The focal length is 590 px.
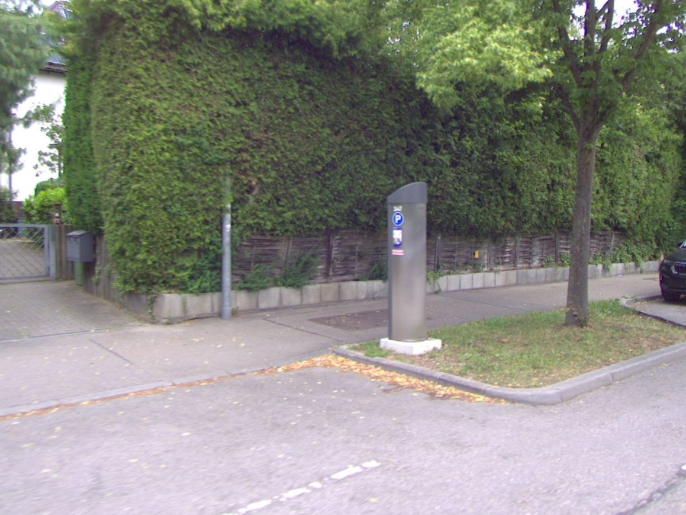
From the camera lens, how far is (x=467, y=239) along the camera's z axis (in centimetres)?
1253

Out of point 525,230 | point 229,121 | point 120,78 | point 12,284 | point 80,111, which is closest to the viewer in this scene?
point 120,78

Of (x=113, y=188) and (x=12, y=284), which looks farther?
(x=12, y=284)

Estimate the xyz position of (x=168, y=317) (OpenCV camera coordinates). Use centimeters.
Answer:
(-240, 80, 809)

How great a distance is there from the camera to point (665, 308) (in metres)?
10.8

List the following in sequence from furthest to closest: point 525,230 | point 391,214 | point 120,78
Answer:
point 525,230 → point 120,78 → point 391,214

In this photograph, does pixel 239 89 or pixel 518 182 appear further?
pixel 518 182

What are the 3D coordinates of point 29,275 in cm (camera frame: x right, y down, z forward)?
(-643, 37, 1191)

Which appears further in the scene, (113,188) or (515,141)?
(515,141)

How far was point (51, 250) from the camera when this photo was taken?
477 inches

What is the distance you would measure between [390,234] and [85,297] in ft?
20.2

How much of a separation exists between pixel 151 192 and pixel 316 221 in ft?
9.41

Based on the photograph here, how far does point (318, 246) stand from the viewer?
32.4 feet

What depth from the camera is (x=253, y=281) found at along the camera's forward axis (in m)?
8.86

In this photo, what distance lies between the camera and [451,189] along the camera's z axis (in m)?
11.3

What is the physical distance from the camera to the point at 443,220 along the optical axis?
456 inches

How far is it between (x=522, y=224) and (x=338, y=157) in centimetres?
592

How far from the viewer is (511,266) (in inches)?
534

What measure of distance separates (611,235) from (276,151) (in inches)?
450

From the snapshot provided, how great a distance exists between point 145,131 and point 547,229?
1016cm

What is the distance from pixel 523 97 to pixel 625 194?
532 centimetres

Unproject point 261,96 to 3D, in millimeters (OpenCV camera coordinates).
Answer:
(-1170, -2225, 8309)

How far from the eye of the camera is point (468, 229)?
483 inches
